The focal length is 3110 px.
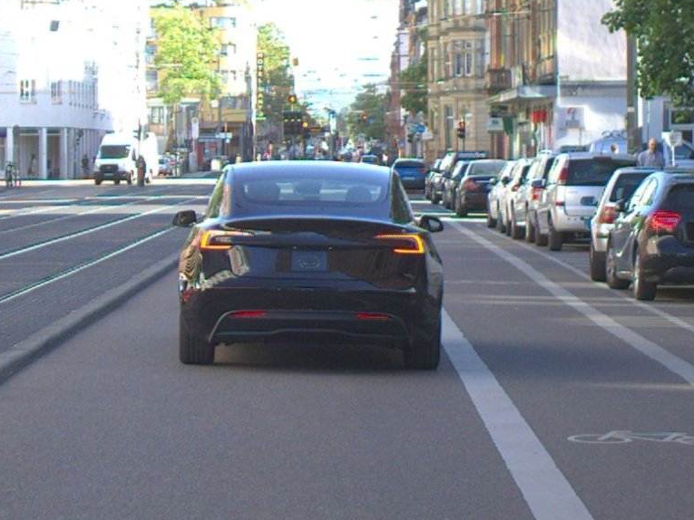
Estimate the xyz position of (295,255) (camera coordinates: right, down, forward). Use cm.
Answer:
(-34, -3, 2072)

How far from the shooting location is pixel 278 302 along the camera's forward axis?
2079 cm

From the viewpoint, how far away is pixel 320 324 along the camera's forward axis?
2051 cm

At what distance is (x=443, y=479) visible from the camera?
15.2 m

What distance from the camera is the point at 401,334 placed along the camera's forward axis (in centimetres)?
2079

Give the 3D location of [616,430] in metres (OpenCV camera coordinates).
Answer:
(1.54, 0.98, 18.06)

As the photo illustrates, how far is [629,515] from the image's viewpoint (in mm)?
13727

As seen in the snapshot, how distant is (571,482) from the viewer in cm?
1513

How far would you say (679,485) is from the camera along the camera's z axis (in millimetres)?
15134

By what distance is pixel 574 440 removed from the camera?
57.1 feet

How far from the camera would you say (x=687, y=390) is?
843 inches

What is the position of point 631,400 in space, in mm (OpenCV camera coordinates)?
(1855, 913, 20475)
